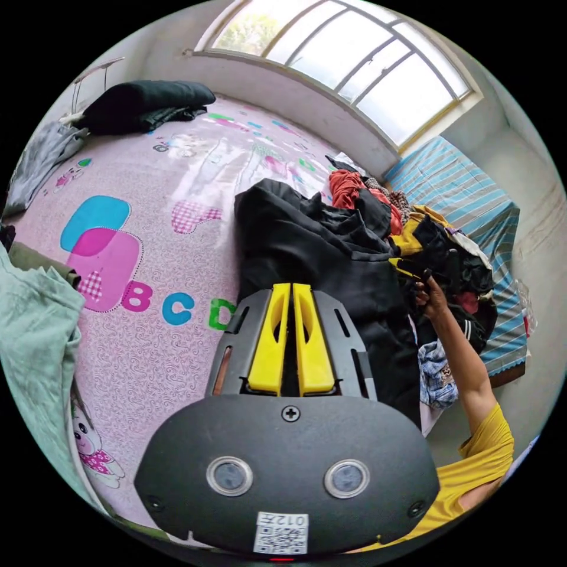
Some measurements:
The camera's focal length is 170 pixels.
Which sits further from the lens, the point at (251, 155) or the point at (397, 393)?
the point at (251, 155)
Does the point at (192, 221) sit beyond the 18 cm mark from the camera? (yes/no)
yes
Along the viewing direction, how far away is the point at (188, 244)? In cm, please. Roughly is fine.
24 cm
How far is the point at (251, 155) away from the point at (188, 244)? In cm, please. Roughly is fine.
45 cm
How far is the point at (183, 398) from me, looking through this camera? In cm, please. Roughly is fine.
15 cm
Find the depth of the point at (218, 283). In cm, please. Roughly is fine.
23 cm
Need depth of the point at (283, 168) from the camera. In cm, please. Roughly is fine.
52 cm
